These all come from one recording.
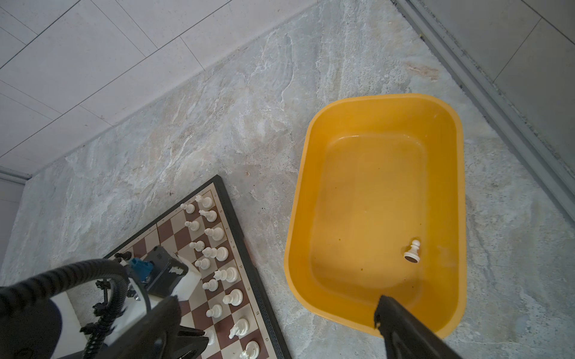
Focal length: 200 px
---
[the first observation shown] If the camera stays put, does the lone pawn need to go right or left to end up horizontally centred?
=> Left
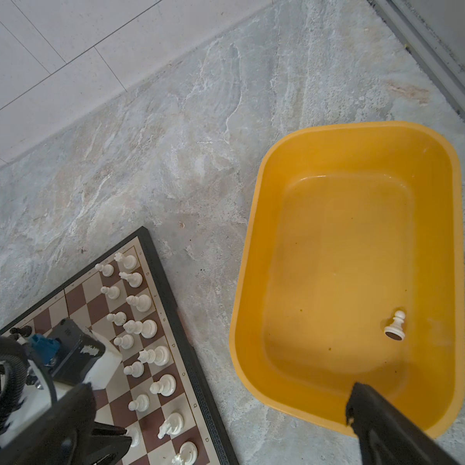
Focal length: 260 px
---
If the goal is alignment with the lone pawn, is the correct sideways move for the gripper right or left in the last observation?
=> Right
